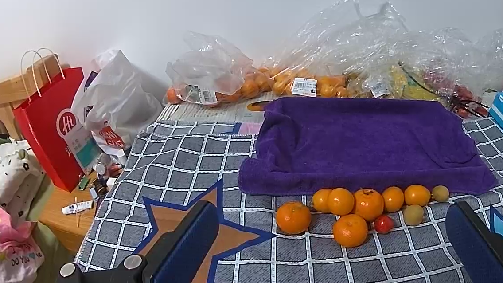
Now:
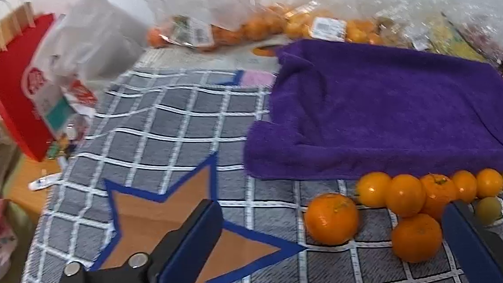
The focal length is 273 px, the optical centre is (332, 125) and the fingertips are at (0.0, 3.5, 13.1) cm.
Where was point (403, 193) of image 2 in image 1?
[337, 200]
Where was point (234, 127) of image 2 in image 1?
[234, 163]
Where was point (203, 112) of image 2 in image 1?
[212, 153]
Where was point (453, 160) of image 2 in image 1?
[384, 179]
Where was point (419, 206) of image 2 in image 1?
[349, 209]
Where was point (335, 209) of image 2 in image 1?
[292, 210]
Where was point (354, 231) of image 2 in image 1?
[308, 226]
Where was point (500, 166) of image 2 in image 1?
[429, 182]
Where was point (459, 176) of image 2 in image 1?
[389, 190]
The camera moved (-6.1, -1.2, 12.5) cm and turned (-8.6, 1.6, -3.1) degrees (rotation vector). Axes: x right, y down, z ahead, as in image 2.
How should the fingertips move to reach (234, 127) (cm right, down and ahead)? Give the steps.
Same point in image 1: (234, 163)
Lens distortion: too large to triangulate
Depth by eye: about 28.1 cm
Right of the camera: about -10.6 cm
Down from the camera: about 0.2 cm
From the fingertips = (right, down, depth) - fingertips = (-10.6, 0.2, 28.1) - (0.0, 3.5, 13.1) = (-10.6, -3.3, 15.0) cm
Would closing now pinch that exact spot? no
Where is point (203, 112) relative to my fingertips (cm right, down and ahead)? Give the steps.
Same point in image 1: (212, 153)
Lens distortion: too large to triangulate
Depth by eye: about 29.2 cm
Right of the camera: about -15.0 cm
Down from the camera: about -1.6 cm
From the fingertips = (right, down, depth) - fingertips = (-15.0, -1.6, 29.2) - (0.0, 3.5, 13.1) = (-15.0, -5.1, 16.1) cm
Would closing now pinch that exact spot? no
